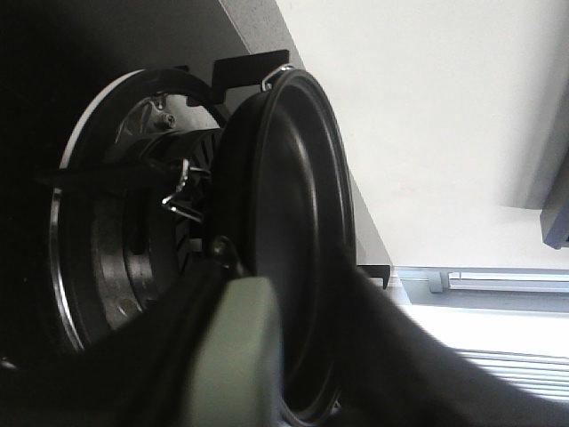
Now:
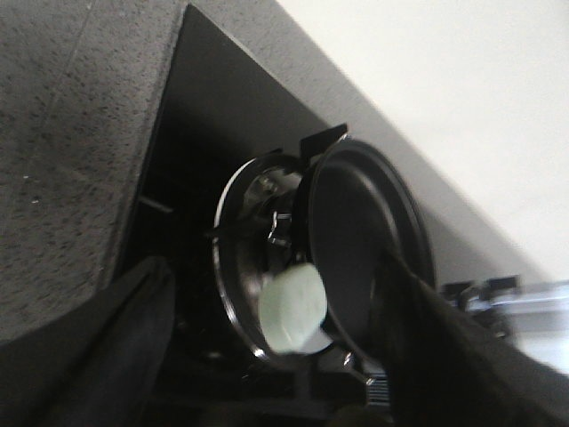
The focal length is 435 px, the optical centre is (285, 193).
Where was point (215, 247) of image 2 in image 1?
[55, 202]
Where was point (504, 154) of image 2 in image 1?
[405, 141]
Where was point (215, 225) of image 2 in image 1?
[62, 166]
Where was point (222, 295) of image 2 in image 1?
[56, 288]
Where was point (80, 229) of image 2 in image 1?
out of view
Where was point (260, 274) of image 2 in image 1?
[127, 256]
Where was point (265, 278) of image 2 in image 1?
[135, 265]
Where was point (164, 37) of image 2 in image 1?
out of view
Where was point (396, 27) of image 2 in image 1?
out of view
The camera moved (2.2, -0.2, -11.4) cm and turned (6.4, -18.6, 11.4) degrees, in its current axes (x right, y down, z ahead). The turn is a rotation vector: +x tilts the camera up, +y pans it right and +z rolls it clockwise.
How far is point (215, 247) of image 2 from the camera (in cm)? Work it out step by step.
In image 1: (55, 202)
Lens distortion: small
Corrected for the turn = (55, 202) rotated by (-6.4, 18.6, -11.4) degrees = (222, 276)
Parallax in y = 276 - 247 = 29 px
Pixels from centre = 276 - 193 = 83 px
Depth = (focal length * move down - pixels from centre * move ahead) / parallax = (435 * (-0.2) - 83 * (-11.4)) / 29 = (-87 - (-946.2)) / 29 = 859.2 / 29 = 29.6 cm
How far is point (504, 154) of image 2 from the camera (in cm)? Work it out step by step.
In image 1: (405, 141)
Lens distortion: small
Corrected for the turn = (405, 141) rotated by (-6.4, 18.6, -11.4) degrees = (565, 144)
Parallax in x = 565 - 504 = 61 px
Pixels from centre = 565 - 285 = 280 px
Depth = (focal length * move right - pixels from centre * move ahead) / parallax = (435 * 2.2 - 280 * (-11.4)) / 61 = (957 - (-3192)) / 61 = 4149 / 61 = 68.0 cm
